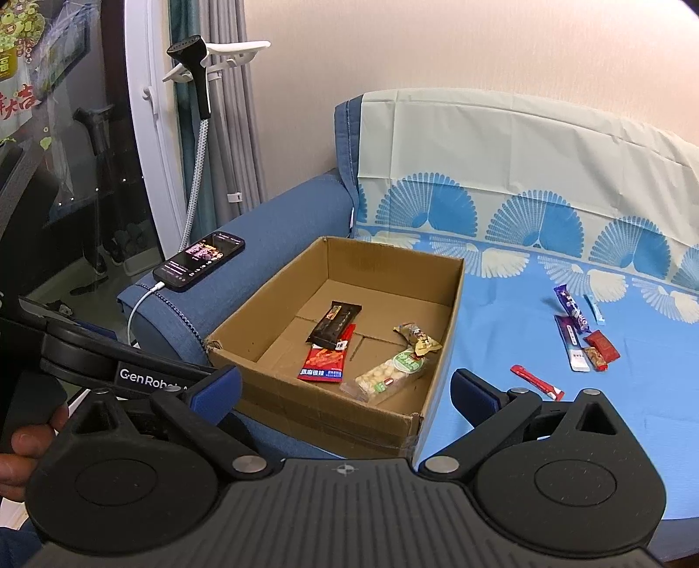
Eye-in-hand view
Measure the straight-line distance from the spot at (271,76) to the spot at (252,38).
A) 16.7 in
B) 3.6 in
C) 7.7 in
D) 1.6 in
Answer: C
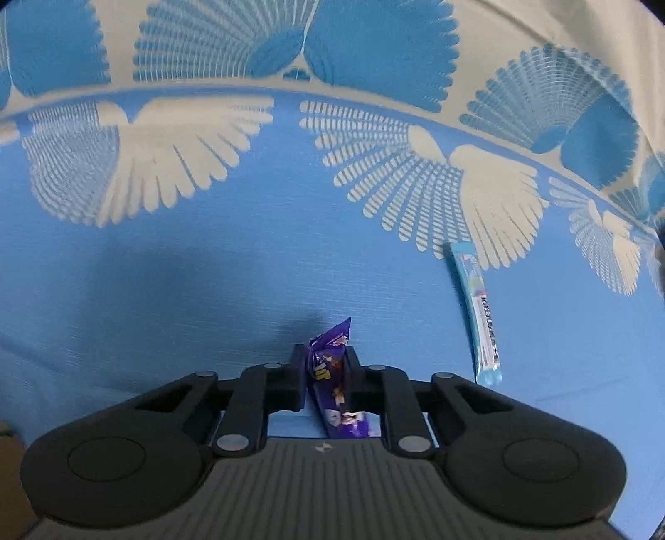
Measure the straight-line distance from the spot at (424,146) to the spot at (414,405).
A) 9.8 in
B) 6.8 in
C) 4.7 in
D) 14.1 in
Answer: A
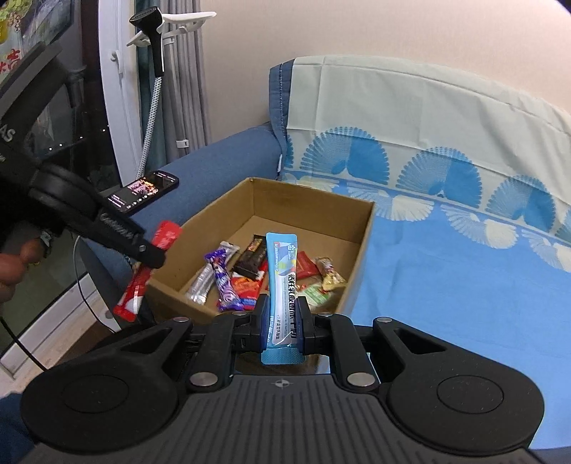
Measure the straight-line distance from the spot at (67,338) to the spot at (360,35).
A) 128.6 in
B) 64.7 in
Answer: B
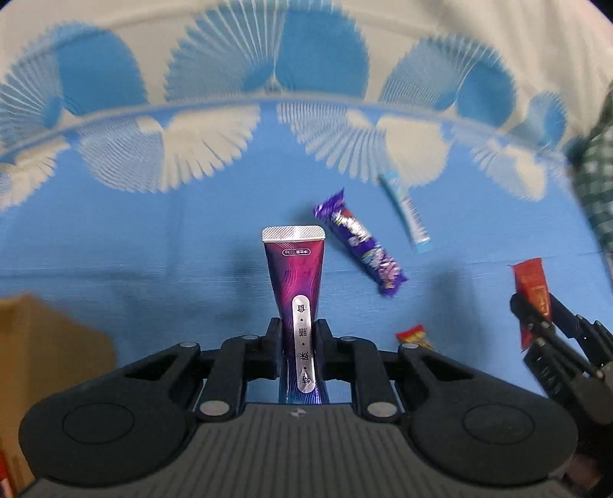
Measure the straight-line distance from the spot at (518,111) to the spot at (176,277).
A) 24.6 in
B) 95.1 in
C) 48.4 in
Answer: A
